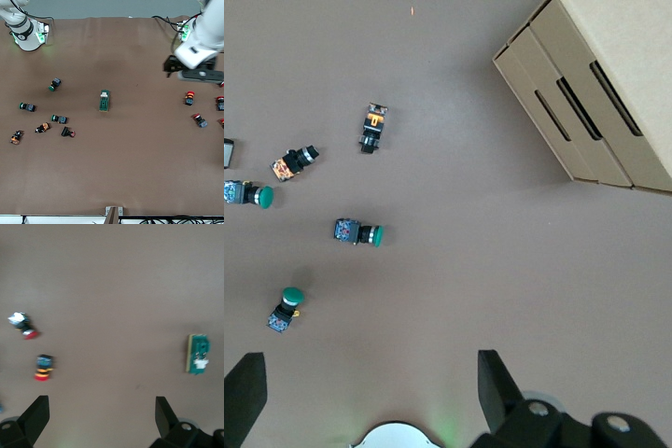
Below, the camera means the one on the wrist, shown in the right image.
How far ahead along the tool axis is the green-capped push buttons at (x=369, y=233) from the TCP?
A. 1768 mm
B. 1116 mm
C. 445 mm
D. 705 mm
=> C. 445 mm
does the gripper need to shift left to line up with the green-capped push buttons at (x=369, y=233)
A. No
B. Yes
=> B. Yes
